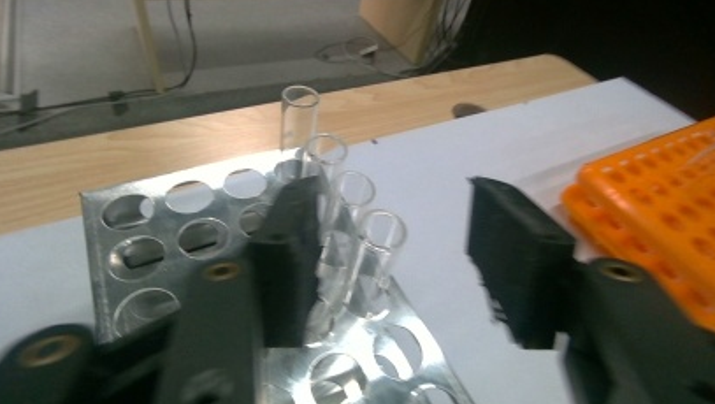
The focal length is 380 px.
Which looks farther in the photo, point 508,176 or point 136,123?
point 136,123

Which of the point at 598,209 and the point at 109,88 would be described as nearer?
the point at 598,209

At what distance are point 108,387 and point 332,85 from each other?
1.680 m

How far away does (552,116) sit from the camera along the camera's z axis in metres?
0.405

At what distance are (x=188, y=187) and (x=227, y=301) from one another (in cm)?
11.5

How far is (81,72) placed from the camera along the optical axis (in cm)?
143.2

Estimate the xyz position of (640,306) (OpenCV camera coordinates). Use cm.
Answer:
(4.6, 1.7, 6.1)

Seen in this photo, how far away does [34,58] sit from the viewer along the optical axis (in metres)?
1.443

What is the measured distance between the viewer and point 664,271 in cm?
24.6

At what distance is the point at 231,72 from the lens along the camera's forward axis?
1.585m

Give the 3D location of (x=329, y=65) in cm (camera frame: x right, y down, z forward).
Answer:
(-13.0, -62.9, 175.8)

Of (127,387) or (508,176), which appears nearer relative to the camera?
(127,387)

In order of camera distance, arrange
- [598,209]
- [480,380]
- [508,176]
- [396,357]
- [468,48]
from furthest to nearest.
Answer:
1. [468,48]
2. [508,176]
3. [598,209]
4. [480,380]
5. [396,357]

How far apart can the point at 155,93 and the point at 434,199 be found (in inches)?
56.98

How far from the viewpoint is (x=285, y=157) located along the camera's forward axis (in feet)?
0.568

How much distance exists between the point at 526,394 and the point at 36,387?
0.218m

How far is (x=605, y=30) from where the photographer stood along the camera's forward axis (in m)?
1.072

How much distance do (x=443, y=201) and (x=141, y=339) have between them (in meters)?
0.250

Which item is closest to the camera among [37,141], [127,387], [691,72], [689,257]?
[127,387]

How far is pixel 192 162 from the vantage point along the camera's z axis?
300 millimetres

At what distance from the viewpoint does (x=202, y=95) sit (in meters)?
1.451

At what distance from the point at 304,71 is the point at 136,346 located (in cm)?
175.0

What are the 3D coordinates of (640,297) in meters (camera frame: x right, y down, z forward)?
(0.047, 0.016, 0.063)
